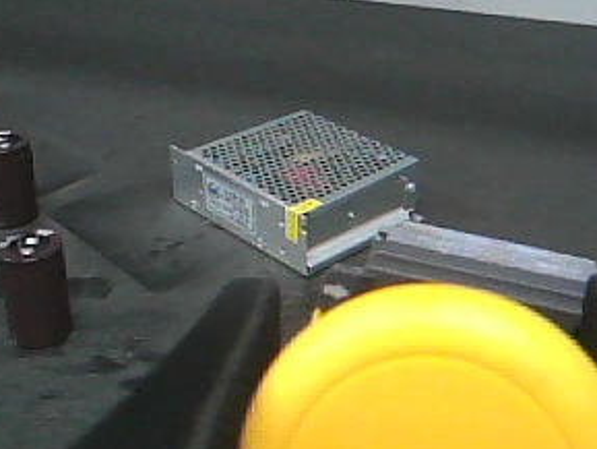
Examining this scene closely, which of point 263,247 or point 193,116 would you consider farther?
point 193,116

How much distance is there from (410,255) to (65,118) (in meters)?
0.639

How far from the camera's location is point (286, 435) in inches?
3.84

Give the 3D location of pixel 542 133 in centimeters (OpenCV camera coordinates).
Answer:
(18.2, -6.7, 75.2)

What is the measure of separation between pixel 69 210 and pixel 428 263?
49.7 cm

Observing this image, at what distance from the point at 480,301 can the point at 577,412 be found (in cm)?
1.5

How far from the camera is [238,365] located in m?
0.099

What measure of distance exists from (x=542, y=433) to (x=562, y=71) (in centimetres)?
80.9

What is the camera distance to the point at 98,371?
1.697 ft

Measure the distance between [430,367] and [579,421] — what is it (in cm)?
1.5

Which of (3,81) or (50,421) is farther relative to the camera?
(3,81)

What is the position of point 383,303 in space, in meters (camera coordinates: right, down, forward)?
(0.009, 0.008, 0.105)

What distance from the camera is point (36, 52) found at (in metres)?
0.915

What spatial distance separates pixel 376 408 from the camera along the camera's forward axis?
0.098m

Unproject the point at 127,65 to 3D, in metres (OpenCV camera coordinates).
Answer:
(-0.145, -0.136, 0.888)

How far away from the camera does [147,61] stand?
89.8 cm

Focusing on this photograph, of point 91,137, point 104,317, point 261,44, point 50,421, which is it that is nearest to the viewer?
point 50,421

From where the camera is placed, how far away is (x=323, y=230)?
1.912ft

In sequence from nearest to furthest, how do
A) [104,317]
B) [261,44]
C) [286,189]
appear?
1. [104,317]
2. [286,189]
3. [261,44]

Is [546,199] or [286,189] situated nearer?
[286,189]

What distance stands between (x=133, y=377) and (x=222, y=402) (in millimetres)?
428

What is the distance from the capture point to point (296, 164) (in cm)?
62.2

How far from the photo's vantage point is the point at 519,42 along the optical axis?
0.934 meters
